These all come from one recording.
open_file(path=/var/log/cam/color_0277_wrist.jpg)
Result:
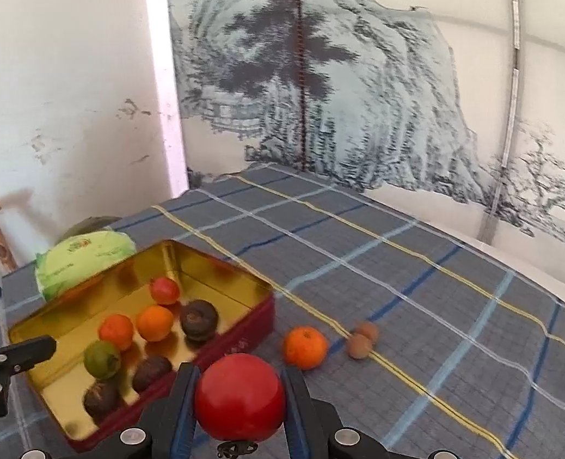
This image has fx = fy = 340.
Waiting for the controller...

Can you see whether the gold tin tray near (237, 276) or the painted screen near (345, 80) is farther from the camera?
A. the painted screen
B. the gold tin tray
A. the painted screen
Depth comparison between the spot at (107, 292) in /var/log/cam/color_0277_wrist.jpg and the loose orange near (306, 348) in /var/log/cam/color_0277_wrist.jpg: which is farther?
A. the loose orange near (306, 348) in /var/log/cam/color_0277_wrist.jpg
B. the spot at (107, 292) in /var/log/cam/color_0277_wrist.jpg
B. the spot at (107, 292) in /var/log/cam/color_0277_wrist.jpg
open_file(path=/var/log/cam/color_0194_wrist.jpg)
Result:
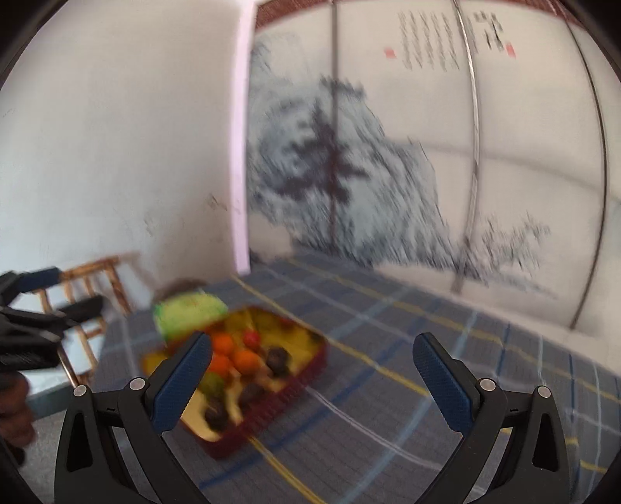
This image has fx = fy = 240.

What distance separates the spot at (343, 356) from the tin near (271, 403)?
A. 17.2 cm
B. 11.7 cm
A. 17.2 cm
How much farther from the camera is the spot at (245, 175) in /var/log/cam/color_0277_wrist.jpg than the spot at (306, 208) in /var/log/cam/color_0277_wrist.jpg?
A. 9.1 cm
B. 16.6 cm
B. 16.6 cm
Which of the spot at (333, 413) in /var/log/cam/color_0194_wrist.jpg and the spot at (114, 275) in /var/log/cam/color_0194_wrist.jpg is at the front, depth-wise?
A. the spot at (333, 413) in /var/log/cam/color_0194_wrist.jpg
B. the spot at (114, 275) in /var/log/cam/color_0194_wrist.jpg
A. the spot at (333, 413) in /var/log/cam/color_0194_wrist.jpg
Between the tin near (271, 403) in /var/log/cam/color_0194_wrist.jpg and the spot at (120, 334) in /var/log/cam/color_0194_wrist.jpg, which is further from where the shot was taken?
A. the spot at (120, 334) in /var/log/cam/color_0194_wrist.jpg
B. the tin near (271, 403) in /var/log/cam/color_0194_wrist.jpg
A. the spot at (120, 334) in /var/log/cam/color_0194_wrist.jpg
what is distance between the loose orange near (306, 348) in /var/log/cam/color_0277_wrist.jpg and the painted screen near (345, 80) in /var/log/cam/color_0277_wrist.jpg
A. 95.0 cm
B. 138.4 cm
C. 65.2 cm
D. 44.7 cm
C. 65.2 cm
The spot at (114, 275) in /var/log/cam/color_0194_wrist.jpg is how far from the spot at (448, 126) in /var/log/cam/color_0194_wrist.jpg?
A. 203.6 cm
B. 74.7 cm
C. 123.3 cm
C. 123.3 cm
